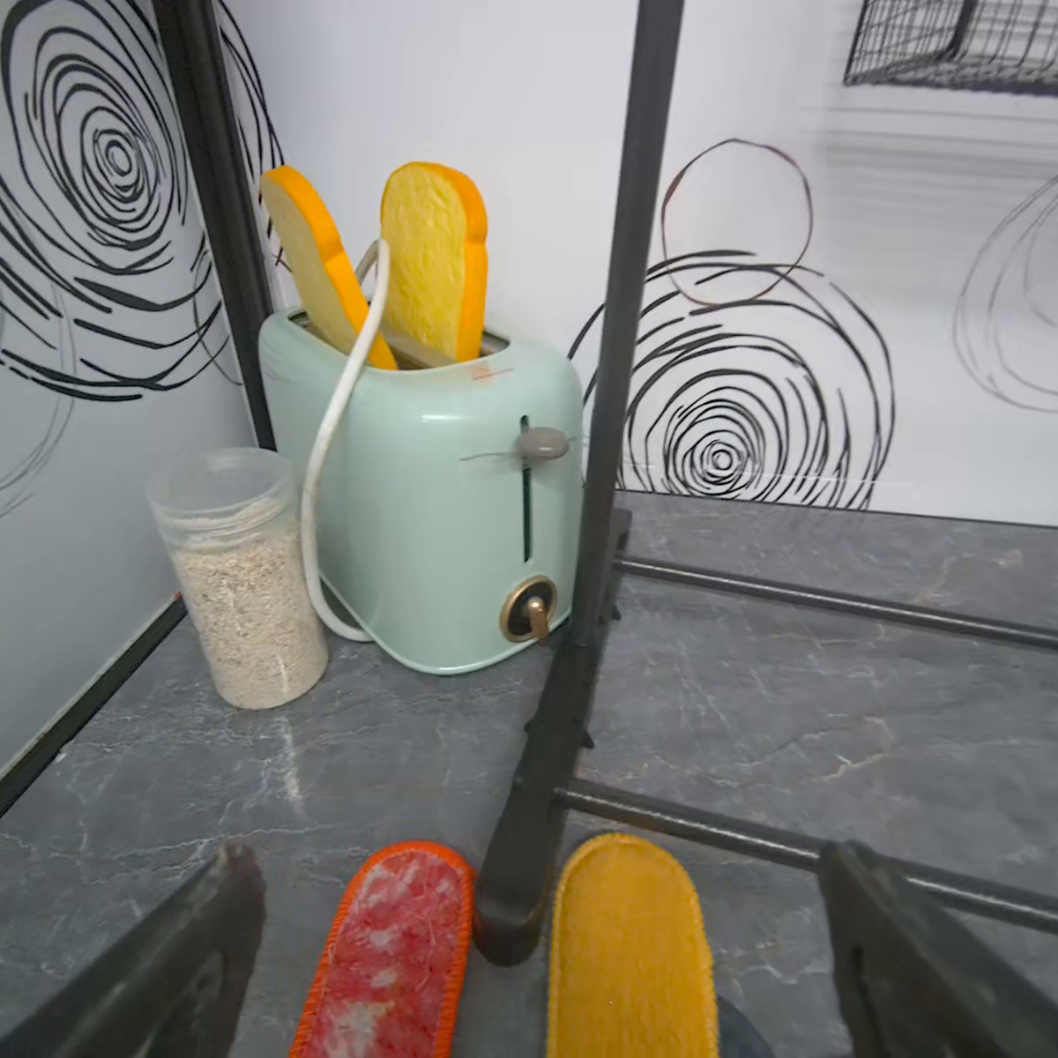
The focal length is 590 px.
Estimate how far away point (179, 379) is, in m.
0.471
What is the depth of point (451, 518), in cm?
28.3
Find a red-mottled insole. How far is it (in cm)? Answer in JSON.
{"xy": [396, 953], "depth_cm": 23.2}
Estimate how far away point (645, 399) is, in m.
0.558
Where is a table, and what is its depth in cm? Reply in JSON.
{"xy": [137, 787], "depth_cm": 29.2}
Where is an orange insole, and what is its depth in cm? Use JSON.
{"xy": [629, 953], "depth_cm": 23.2}
